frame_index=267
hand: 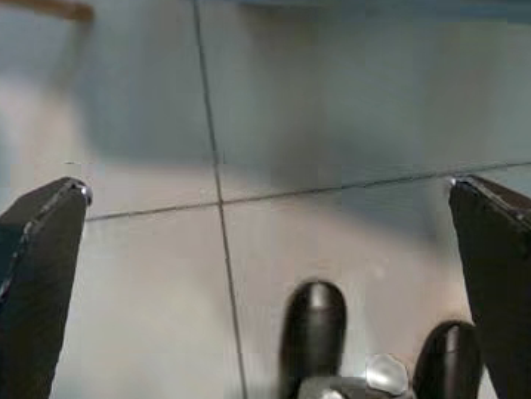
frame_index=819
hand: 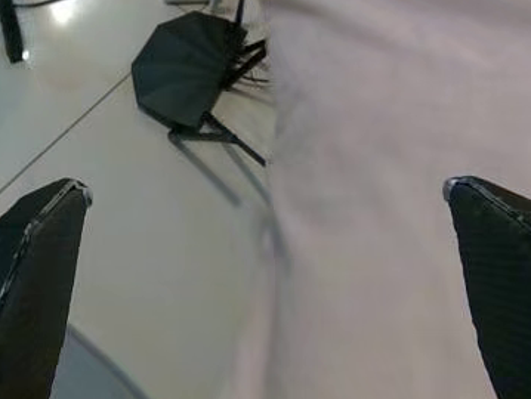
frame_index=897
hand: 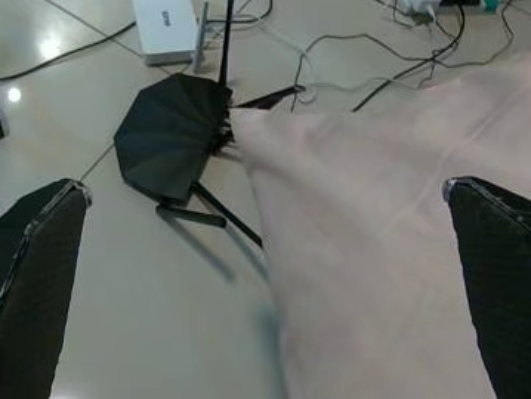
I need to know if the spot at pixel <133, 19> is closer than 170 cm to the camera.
Yes.
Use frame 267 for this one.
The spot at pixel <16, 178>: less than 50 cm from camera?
No.
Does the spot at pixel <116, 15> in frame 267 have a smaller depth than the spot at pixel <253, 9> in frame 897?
Yes.
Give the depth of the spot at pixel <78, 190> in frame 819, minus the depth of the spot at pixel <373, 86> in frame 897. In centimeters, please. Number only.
-92.0
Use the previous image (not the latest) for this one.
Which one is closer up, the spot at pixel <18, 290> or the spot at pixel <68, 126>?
spot at pixel <18, 290>
